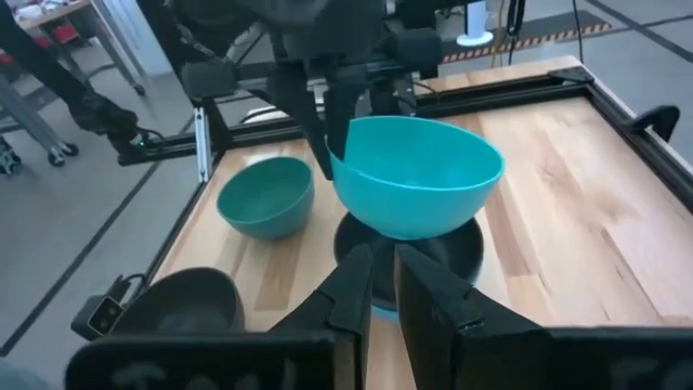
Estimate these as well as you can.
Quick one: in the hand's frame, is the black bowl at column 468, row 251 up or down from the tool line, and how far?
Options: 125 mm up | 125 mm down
125 mm down
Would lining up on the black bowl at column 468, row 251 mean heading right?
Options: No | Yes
Yes
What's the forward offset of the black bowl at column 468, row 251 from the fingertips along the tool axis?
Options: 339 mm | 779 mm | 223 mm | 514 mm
223 mm
